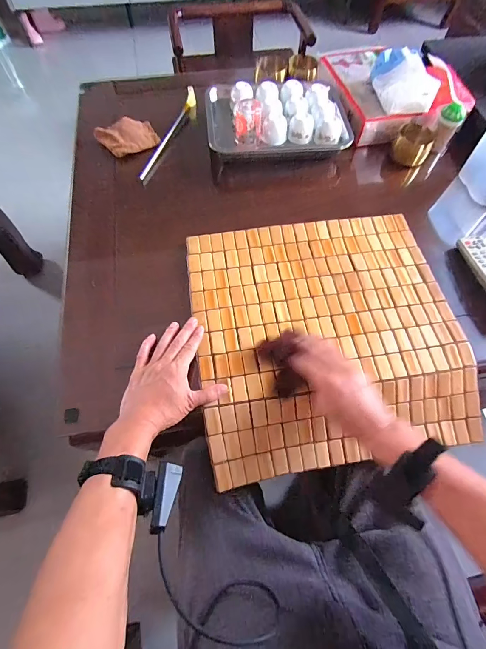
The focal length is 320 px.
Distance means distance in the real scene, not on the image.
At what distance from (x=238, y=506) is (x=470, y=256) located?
1.841 feet

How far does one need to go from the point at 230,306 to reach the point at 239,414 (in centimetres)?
17.3

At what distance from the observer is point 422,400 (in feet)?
1.61

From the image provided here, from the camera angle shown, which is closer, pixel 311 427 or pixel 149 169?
pixel 311 427

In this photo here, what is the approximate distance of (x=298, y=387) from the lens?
1.534 feet

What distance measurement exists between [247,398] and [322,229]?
13.41 inches

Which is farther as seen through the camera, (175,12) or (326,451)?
(175,12)

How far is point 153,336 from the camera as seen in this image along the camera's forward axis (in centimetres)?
50.5

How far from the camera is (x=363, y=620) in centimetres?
37.7

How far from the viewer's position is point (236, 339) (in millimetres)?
507

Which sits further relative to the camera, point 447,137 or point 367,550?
point 447,137

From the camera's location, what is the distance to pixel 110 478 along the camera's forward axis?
1.105 ft

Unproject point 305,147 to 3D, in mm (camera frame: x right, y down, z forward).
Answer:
(134, -377, 692)

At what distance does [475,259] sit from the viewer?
55.2 cm

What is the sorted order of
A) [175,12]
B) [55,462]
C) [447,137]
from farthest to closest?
[175,12], [55,462], [447,137]

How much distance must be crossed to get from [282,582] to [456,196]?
2.574 feet

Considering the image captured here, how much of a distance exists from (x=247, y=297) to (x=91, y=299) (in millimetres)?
261

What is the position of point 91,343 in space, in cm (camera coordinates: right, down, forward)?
(-23.8, 2.9, 50.7)

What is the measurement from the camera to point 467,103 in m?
0.70

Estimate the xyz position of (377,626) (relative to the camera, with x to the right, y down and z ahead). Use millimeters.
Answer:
(156, 349, 376)

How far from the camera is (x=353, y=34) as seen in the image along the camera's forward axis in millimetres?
2152

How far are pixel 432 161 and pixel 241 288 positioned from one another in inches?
22.56

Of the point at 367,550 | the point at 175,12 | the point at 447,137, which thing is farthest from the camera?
the point at 175,12
